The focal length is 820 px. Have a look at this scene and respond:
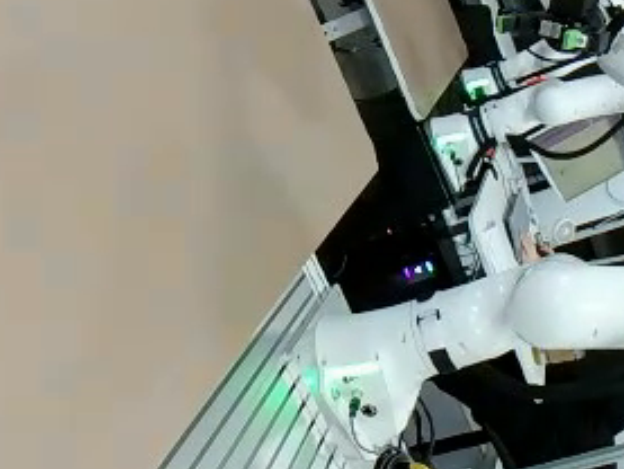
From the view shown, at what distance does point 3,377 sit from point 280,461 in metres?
0.57

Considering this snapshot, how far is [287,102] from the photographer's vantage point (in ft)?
3.24

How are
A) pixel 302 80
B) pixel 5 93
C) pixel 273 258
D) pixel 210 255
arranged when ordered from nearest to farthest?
pixel 5 93, pixel 210 255, pixel 273 258, pixel 302 80

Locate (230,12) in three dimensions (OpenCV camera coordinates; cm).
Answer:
(-9.7, -25.3, 91.2)

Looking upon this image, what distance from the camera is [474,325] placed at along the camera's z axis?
1.05 meters

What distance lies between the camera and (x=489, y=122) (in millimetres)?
2109

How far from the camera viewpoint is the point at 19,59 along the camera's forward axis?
0.56 m

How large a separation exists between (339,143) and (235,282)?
0.41 m

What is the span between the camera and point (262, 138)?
895mm

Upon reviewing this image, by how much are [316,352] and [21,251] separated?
26.40 inches

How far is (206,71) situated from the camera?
816mm

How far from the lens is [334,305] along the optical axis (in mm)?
1254

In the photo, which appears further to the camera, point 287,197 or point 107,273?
point 287,197

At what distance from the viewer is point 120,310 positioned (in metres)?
0.58

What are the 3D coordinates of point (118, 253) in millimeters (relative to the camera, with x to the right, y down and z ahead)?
(-145, 13, 598)

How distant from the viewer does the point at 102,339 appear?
55.2cm

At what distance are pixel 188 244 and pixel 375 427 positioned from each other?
0.56 metres

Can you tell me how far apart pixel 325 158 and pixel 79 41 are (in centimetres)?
45.6

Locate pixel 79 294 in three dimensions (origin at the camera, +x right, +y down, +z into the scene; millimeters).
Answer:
(-160, 39, 545)

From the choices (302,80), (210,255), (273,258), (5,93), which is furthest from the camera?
(302,80)

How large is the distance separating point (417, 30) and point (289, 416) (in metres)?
1.55

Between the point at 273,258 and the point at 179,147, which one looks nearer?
the point at 179,147
